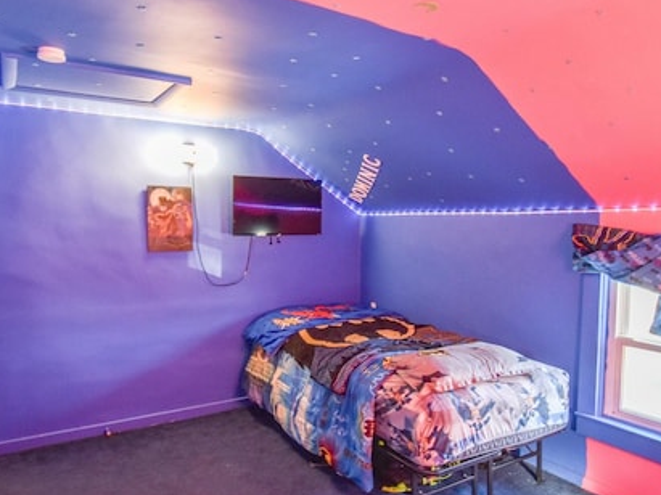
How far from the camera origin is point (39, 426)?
142 inches

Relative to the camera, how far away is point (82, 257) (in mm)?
3706

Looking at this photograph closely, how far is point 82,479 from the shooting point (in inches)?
124

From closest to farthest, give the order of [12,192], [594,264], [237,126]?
[594,264] < [12,192] < [237,126]

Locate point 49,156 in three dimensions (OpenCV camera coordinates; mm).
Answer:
(-1824, -586, 3574)

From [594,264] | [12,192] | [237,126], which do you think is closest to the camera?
[594,264]

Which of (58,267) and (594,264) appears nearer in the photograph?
(594,264)

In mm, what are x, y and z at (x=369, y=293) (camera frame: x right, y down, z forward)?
(348, 414, 4822)

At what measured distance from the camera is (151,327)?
13.0 ft

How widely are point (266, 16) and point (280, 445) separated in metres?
2.72

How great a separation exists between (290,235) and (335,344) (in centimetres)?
134

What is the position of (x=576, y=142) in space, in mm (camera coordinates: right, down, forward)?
(1118, -476, 2453)

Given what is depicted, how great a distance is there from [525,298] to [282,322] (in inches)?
68.5

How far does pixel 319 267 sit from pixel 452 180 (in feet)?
5.32

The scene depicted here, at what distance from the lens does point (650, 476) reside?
2.74 metres

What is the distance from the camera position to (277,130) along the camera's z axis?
403 centimetres

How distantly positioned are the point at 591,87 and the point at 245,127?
8.94ft

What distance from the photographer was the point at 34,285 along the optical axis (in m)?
3.56

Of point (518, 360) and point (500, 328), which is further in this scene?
point (500, 328)

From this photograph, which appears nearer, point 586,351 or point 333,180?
point 586,351

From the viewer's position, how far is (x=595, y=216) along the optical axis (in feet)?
9.76

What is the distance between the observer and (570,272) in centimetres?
312

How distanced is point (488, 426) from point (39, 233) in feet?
9.83
